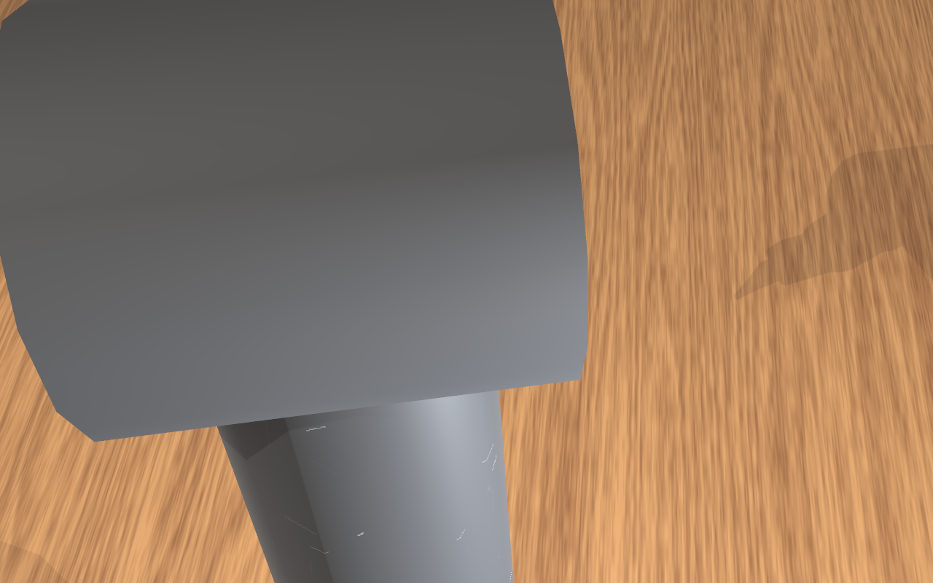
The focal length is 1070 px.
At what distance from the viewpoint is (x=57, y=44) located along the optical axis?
0.217 meters

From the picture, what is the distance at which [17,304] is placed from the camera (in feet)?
0.685

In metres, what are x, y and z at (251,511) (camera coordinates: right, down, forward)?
(-0.063, 0.065, 0.316)

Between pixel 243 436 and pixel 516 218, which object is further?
pixel 243 436

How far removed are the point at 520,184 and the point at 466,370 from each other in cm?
4.7

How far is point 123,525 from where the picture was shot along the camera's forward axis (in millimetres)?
1442

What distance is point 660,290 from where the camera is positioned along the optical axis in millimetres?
1630

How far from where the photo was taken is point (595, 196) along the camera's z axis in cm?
175.1

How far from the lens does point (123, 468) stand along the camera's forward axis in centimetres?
149.4

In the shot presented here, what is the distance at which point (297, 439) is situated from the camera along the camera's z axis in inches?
10.28

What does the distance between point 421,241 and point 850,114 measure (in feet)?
5.826

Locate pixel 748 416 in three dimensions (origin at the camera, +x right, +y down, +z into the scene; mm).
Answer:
(391, 174, 1491)

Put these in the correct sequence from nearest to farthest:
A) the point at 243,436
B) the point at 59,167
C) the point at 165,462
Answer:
the point at 59,167 < the point at 243,436 < the point at 165,462

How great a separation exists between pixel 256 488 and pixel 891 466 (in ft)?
4.320

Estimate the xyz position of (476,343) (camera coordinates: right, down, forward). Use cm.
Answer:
(0.2, 1.1, 22.5)

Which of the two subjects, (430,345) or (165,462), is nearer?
(430,345)

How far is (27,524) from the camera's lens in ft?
4.760

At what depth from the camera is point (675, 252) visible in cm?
167.2

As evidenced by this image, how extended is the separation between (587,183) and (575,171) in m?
1.578

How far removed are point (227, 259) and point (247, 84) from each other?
0.034 m

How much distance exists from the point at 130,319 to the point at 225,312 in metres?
0.019

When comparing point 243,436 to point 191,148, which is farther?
point 243,436

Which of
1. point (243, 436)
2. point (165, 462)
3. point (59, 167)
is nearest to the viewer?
point (59, 167)
